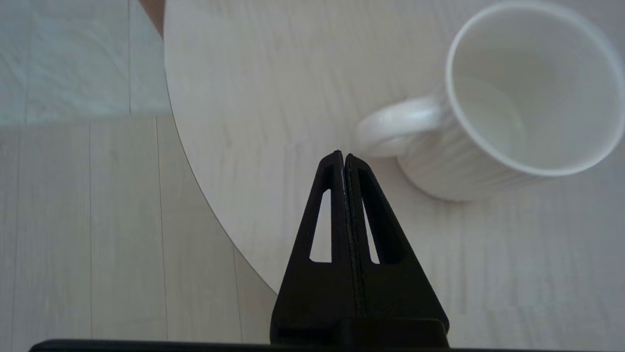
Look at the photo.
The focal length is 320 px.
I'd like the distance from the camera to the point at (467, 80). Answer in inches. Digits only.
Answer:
7.8
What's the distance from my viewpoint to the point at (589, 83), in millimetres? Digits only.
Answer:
165
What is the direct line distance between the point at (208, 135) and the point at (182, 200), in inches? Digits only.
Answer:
29.3
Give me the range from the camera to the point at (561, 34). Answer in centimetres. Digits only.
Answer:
16.7
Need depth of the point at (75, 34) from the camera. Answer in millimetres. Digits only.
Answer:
929
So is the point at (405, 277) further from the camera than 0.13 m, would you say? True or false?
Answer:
False.
